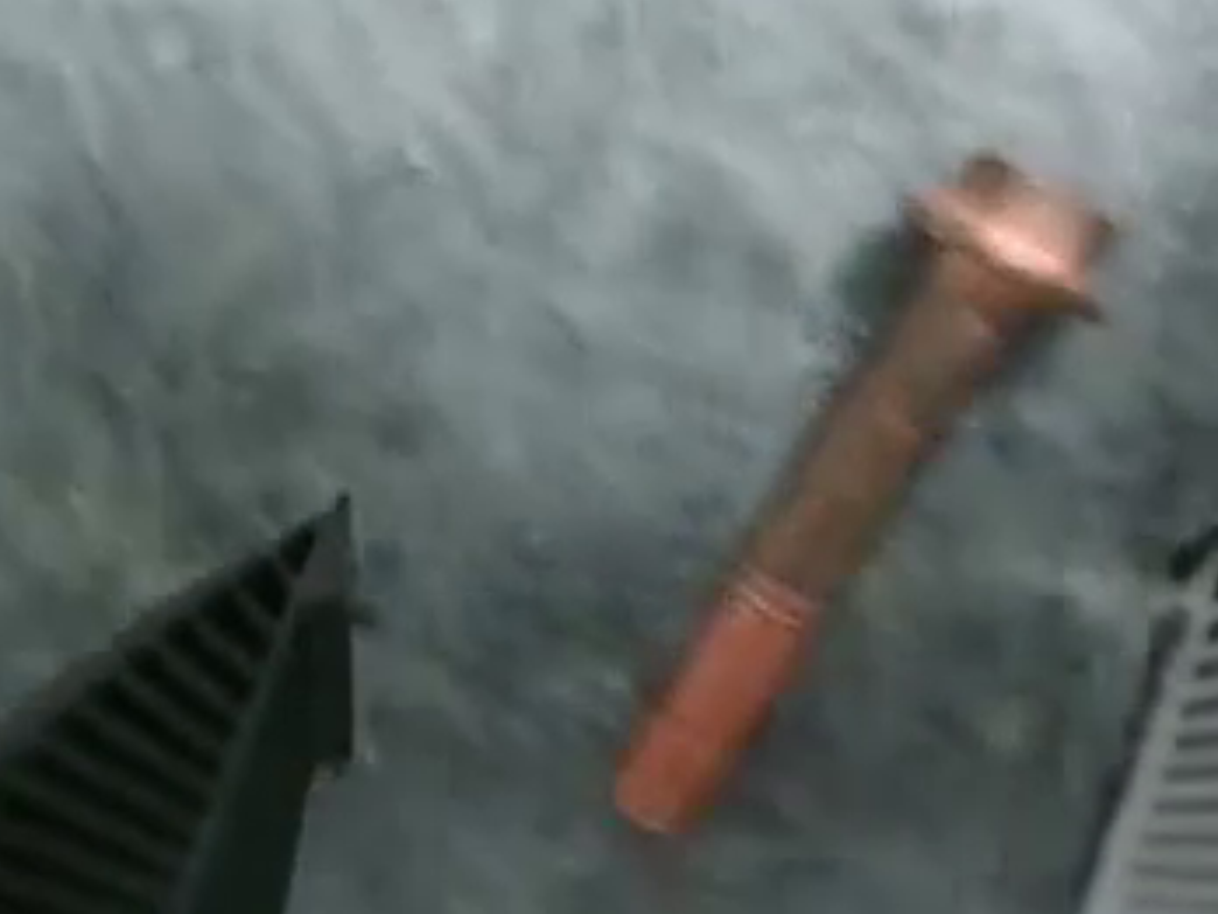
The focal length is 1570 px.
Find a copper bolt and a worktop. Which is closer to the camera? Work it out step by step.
Copper bolt: at (859, 471), depth ≈ 14.8 cm
Worktop: at (29, 190), depth ≈ 16.8 cm
Depths: 14.8 < 16.8
Closer: copper bolt
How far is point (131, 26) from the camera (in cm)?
16.4
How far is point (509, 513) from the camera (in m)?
0.159
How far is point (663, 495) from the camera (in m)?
0.156
